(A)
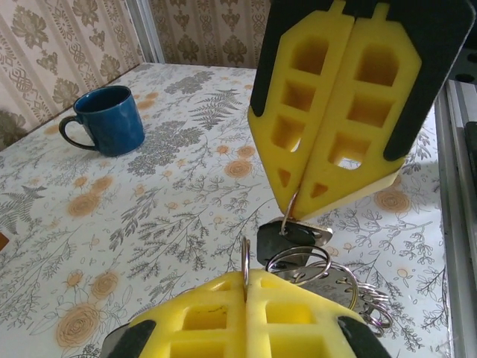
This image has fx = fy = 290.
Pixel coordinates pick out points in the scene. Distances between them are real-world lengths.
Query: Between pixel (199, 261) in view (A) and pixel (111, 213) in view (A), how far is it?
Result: around 0.149 meters
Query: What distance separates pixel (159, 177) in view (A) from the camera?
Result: around 0.423 meters
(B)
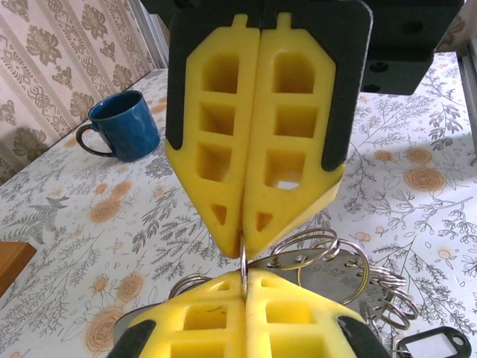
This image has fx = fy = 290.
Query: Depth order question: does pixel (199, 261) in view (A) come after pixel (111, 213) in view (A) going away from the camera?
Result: no
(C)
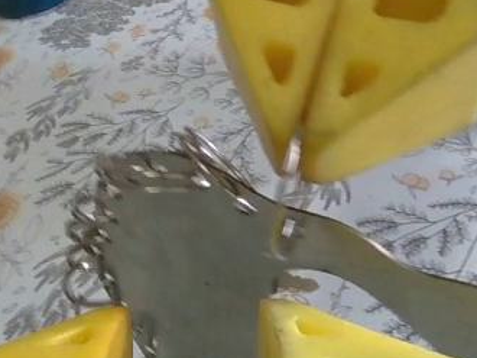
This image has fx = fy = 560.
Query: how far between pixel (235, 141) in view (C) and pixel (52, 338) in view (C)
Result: around 0.279 meters
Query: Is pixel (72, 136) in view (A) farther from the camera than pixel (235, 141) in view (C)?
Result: yes
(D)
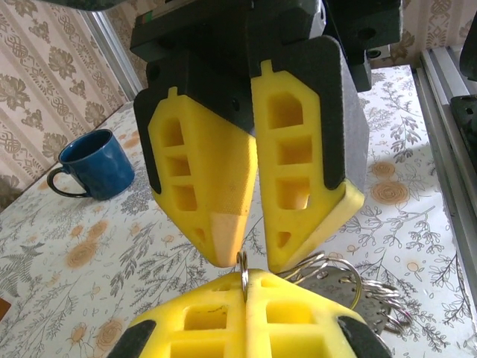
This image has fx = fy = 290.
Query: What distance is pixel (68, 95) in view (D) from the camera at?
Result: around 0.679 meters
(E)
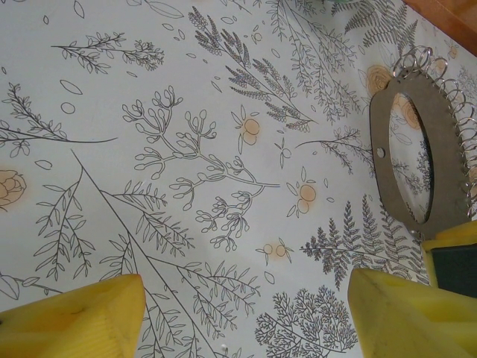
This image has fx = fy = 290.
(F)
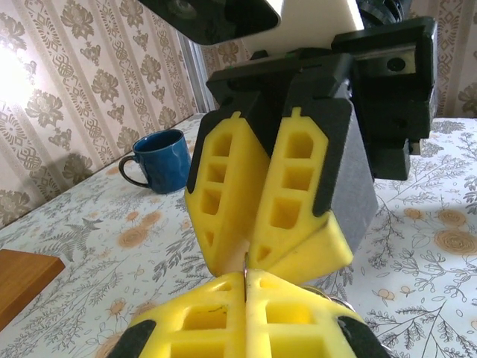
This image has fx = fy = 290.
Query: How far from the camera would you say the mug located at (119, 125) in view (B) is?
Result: around 0.425 meters
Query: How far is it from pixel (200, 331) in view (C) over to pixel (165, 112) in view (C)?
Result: around 0.274 meters
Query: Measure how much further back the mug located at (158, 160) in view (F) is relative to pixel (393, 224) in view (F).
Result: around 0.120 meters
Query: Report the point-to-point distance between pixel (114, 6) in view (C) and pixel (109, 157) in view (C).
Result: around 0.200 meters
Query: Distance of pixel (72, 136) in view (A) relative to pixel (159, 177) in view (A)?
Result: around 0.243 meters
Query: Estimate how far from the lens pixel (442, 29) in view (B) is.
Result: around 0.091 meters
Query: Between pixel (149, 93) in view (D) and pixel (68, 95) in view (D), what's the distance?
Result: around 0.703 meters
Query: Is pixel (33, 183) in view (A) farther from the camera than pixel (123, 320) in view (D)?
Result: yes
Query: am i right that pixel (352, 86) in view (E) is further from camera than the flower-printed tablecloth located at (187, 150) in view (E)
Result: yes
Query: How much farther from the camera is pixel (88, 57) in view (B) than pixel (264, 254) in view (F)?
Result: 0.558 meters
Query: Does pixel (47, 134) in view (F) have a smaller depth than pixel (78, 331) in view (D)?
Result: no
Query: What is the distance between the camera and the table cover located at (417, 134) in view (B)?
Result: around 0.373 meters
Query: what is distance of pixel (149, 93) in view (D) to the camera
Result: around 0.107 meters
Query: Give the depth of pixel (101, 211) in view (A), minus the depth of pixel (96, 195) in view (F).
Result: -0.168 meters
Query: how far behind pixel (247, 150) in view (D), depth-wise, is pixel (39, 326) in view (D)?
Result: around 0.188 meters
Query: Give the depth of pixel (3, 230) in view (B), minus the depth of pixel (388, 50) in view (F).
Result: 0.314 meters
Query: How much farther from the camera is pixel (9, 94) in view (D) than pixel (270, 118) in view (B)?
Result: 0.492 meters
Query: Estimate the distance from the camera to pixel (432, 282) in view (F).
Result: around 0.270 meters
